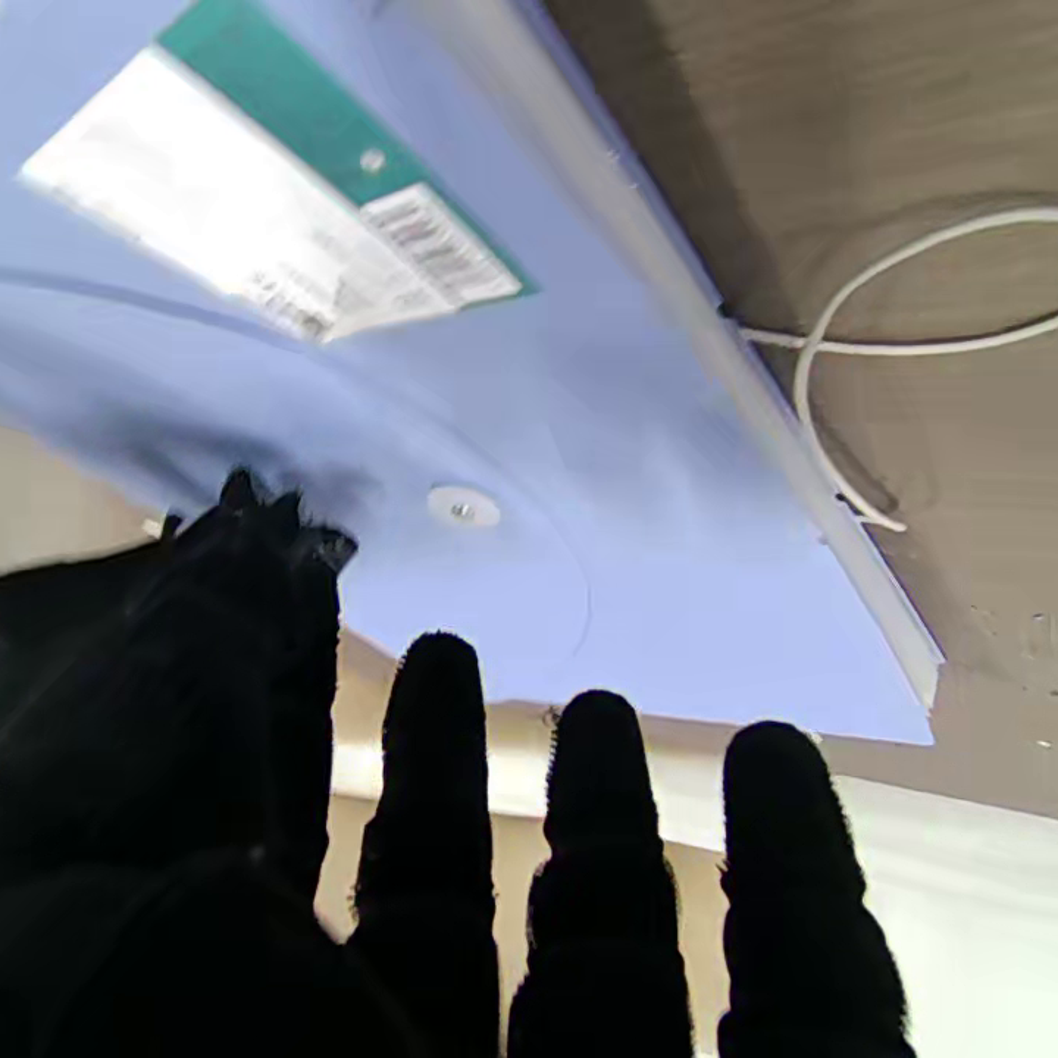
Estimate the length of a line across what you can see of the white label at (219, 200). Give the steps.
Physical size ~ 7.0 cm
Opposite edges: (83, 108), (400, 323)
Size in the image = sqrt((400 - 83)**2 + (323 - 108)**2) = 383 px
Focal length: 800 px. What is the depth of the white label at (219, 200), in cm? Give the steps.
Depth = focal length * physical size / size in the image = 800 * 7.0 / 383 = 14.6 cm
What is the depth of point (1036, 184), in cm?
12.1
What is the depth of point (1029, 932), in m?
0.424
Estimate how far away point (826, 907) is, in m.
0.103
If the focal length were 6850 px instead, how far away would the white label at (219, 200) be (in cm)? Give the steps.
Depth = focal length * physical size / size in the image = 6850 * 7.0 / 383 = 125.2 cm
